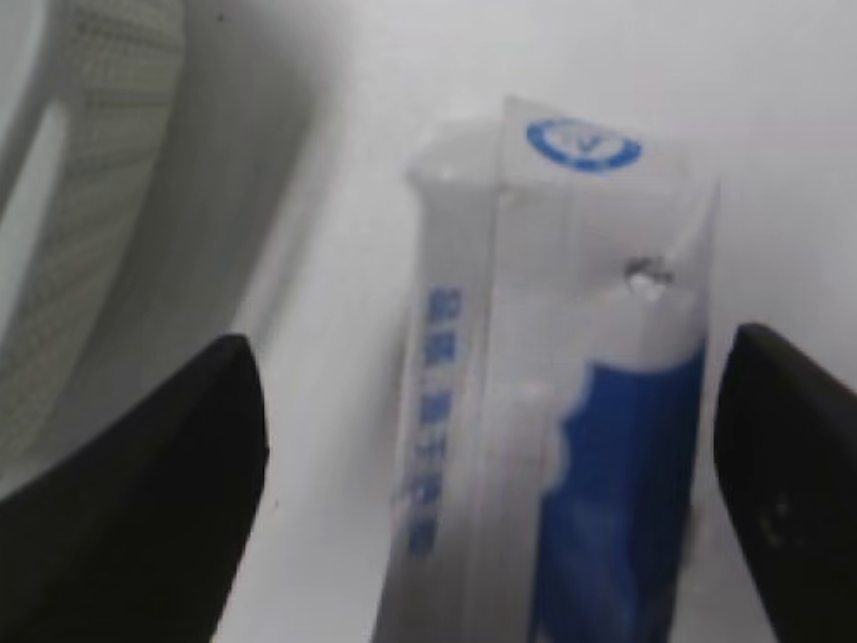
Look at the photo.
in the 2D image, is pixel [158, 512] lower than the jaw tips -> yes
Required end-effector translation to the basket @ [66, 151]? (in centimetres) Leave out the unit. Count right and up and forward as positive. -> -6.2, 3.1, 2.1
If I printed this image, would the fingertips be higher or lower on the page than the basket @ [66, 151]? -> lower
